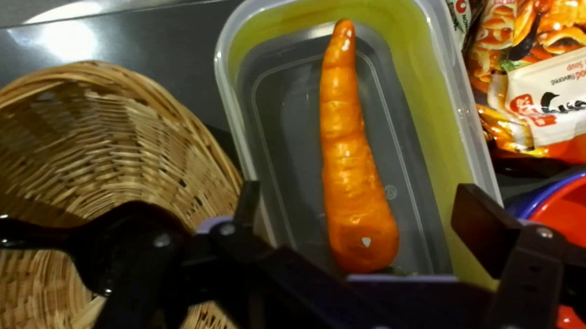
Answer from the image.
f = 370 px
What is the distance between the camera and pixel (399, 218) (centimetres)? 24.3 cm
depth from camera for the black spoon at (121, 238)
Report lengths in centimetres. 20.1 cm
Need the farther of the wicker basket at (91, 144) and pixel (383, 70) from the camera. pixel (383, 70)
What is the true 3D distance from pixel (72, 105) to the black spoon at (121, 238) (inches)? 3.0 in
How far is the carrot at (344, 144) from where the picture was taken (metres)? 0.202 m
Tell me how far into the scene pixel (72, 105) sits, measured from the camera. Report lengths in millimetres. 167 mm
